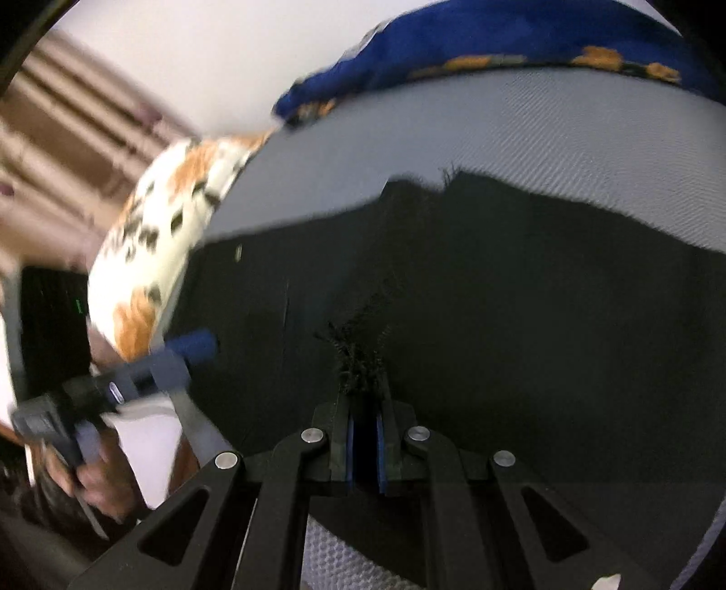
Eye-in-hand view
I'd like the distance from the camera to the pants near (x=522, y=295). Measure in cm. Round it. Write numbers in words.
Twelve centimetres
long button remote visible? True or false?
False
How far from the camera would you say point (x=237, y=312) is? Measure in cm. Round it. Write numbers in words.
Twenty-five centimetres
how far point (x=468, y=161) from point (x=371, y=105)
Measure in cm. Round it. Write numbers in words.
Twenty-five centimetres
